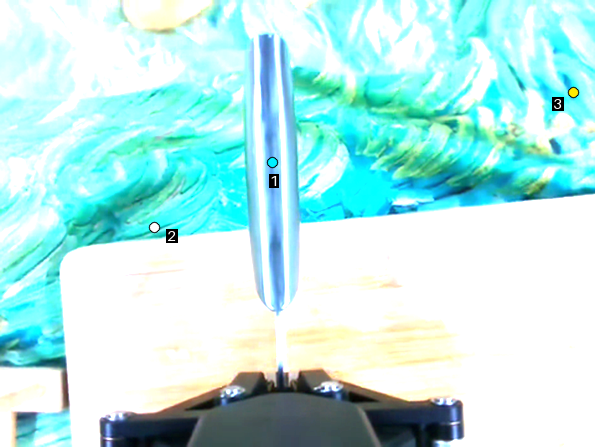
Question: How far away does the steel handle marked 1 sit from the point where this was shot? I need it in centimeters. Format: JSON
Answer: {"answer_cm": 16.2}

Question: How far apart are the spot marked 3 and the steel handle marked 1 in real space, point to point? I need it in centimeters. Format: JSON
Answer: {"answer_cm": 20.8}

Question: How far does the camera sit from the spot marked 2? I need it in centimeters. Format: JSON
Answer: {"answer_cm": 24.3}

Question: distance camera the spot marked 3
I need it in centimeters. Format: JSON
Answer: {"answer_cm": 25.6}

